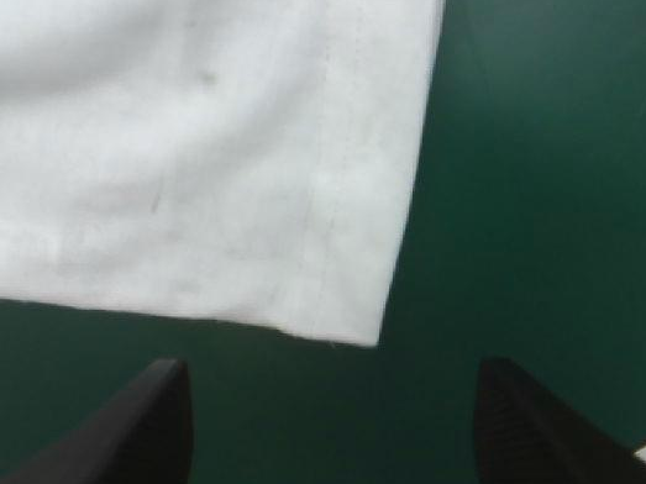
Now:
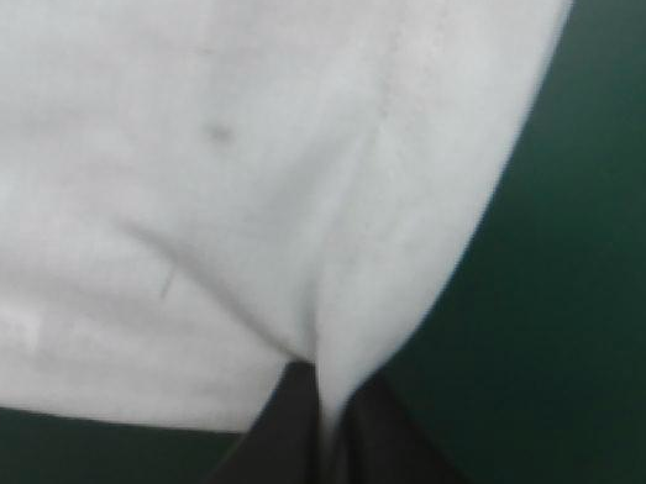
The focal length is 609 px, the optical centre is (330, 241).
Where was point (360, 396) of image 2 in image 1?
on the gripper
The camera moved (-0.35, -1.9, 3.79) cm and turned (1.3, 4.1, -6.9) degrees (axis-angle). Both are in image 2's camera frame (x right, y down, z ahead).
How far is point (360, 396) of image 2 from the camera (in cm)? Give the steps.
Same point in image 1: it moves with the camera, so can't triangulate
Depth by eye ≈ 9.9 cm
